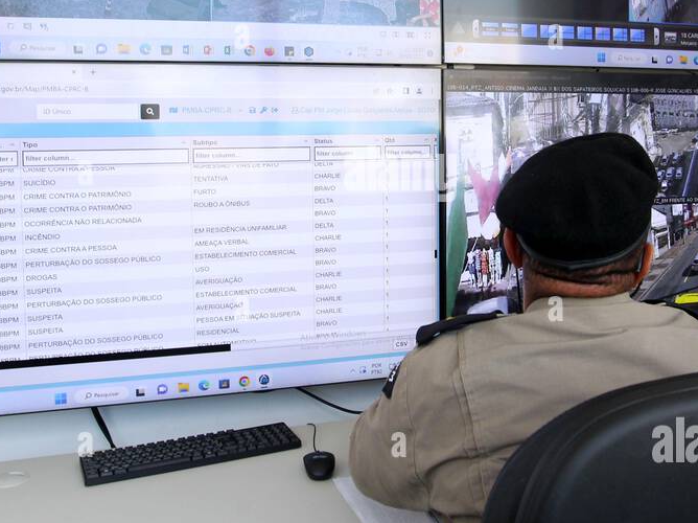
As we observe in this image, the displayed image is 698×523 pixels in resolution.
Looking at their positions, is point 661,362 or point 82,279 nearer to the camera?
point 661,362

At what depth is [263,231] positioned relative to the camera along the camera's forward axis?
1828mm

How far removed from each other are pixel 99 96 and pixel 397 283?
80 cm

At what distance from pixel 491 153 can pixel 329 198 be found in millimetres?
429

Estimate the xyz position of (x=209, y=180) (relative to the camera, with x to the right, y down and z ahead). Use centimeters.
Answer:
(-31, -18, 179)

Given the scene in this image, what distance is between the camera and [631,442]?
0.73m

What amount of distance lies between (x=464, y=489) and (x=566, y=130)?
1.21m

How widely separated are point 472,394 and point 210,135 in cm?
98

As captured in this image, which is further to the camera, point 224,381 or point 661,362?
point 224,381

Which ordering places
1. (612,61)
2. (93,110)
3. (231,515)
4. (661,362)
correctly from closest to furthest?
(661,362) < (231,515) < (93,110) < (612,61)

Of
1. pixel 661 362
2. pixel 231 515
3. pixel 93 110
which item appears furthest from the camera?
pixel 93 110

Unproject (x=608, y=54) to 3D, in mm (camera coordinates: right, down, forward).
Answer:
(688, -547, 2024)

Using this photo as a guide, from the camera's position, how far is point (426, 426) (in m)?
1.11

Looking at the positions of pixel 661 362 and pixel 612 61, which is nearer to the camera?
pixel 661 362

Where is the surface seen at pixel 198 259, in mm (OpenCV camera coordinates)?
(-336, -5, 1794)

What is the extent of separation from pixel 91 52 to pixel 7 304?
561 millimetres

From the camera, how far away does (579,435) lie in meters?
0.74

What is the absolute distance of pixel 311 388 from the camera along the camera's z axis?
200cm

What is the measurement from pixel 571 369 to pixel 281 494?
2.35 feet

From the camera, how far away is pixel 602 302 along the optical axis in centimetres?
112

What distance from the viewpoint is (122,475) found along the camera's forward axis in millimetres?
1605

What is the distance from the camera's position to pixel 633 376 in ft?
3.32

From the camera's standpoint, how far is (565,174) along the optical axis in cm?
113
